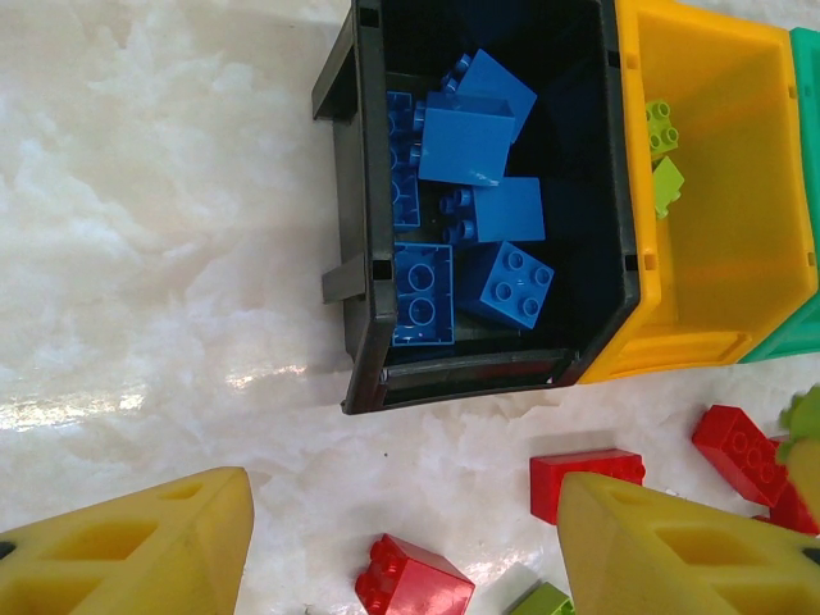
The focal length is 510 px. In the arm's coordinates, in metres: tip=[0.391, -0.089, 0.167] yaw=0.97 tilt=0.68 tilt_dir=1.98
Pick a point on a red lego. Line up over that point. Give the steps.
Red lego: pixel (413, 583)
Where the gripper would land: (276, 417)
Gap right in the image: about 0.056 m
Gap up in the image: about -0.071 m
Image right, in the arm's axes = (cos(yaw), sin(yaw)) = (cos(0.97), sin(0.97)) = (0.565, 0.825)
Image up, in the arm's axes = (-sin(yaw), cos(yaw)) = (-0.825, 0.565)
Move = gap right * image right + gap up * image up = 0.056 * (0.565, 0.825) + (-0.071) * (-0.825, 0.565) = (0.090, 0.006) m
Goal = tip + move = (0.391, -0.089) + (0.090, 0.006) = (0.481, -0.083) m
Distance to move = sqrt(0.090^2 + 0.006^2) = 0.090 m
Lined up before moving (within 0.02 m)? 0.090 >= 0.02, so no
